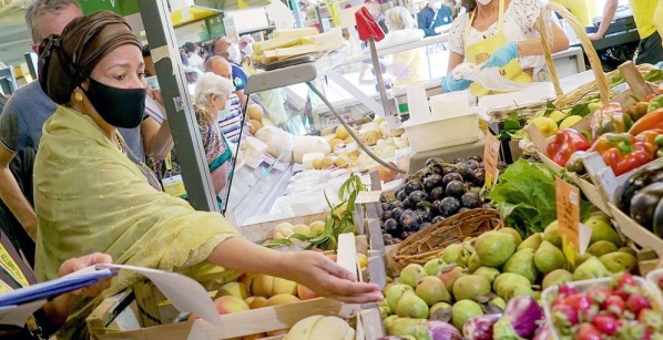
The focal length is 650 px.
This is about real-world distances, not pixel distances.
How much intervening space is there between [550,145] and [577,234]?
0.81 m

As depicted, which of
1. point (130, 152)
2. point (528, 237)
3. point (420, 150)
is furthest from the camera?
point (420, 150)

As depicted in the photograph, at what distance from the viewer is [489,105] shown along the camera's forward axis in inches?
145

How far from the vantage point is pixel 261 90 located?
2.91 m

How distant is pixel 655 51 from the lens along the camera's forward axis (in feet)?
20.0

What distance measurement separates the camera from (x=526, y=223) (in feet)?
6.88

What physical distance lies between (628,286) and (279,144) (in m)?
3.43

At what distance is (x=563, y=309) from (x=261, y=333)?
0.91 metres

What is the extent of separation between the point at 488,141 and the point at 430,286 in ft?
3.31

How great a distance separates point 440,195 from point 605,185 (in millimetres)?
1217

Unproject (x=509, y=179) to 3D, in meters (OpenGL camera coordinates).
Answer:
(0.60, -0.03, -2.19)

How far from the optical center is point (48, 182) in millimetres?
2041

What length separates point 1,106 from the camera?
13.1 feet

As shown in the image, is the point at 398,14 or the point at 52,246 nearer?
the point at 52,246

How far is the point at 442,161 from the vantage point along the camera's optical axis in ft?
10.4

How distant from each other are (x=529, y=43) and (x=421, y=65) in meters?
2.69

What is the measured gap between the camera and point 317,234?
8.36 ft

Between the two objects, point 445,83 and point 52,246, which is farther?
point 445,83

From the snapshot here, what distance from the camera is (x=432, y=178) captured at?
9.43 ft

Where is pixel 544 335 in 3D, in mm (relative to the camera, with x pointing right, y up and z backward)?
(393, -304, -1189)

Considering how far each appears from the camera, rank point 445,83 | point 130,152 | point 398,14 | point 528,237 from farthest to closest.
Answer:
point 398,14
point 445,83
point 130,152
point 528,237

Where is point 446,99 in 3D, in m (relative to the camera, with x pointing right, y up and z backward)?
(0.65, 0.40, -3.64)

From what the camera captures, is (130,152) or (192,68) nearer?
(130,152)
